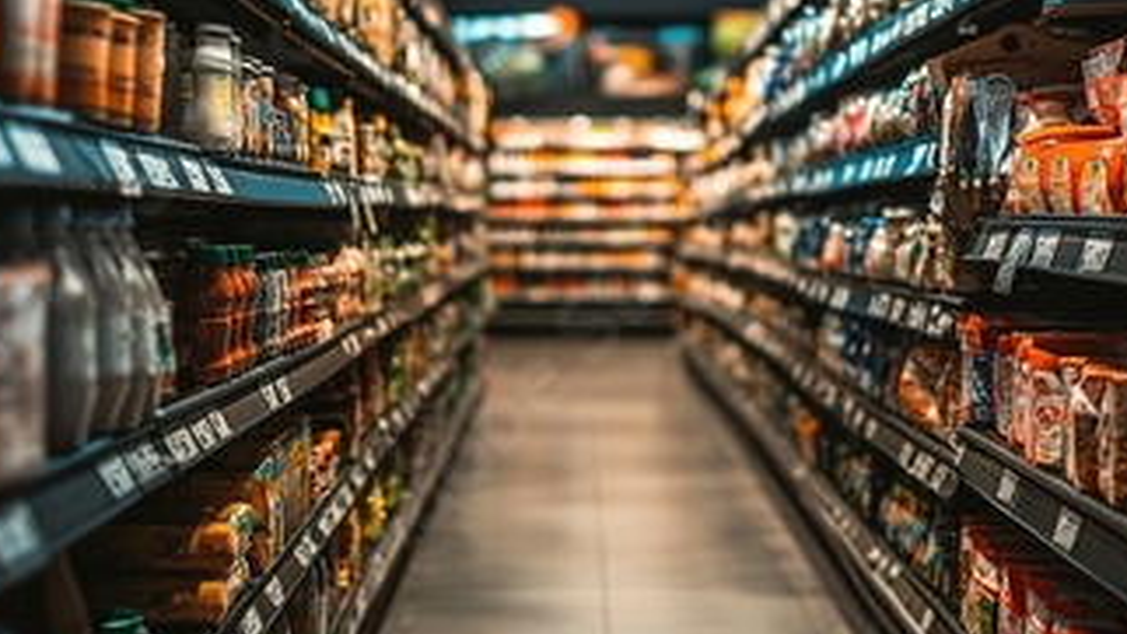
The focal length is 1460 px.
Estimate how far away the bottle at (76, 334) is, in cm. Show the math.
Edge pixels: (64, 220), (64, 451)
Actual span: about 25.9 cm
Span in pixels = 451 - 220 = 231 px
Distance = focal length * actual span / span in pixels = 1460 * 25.9 / 231 = 163.7 cm
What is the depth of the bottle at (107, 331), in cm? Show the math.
Edge pixels: (103, 230), (115, 428)
Actual span: about 24.1 cm
Span in pixels = sqrt((115 - 103)^2 + (428 - 230)^2) = 198 px
Distance = focal length * actual span / span in pixels = 1460 * 24.1 / 198 = 177.7 cm
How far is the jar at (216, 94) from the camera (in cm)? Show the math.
Edge pixels: (216, 23), (216, 150)
Actual span: about 21.6 cm
Span in pixels = 150 - 23 = 127 px
Distance = focal length * actual span / span in pixels = 1460 * 21.6 / 127 = 248.3 cm
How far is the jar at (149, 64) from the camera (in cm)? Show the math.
Edge pixels: (150, 9), (148, 133)
Actual span: about 16.8 cm
Span in pixels = sqrt((150 - 148)^2 + (133 - 9)^2) = 124 px
Distance = focal length * actual span / span in pixels = 1460 * 16.8 / 124 = 197.8 cm
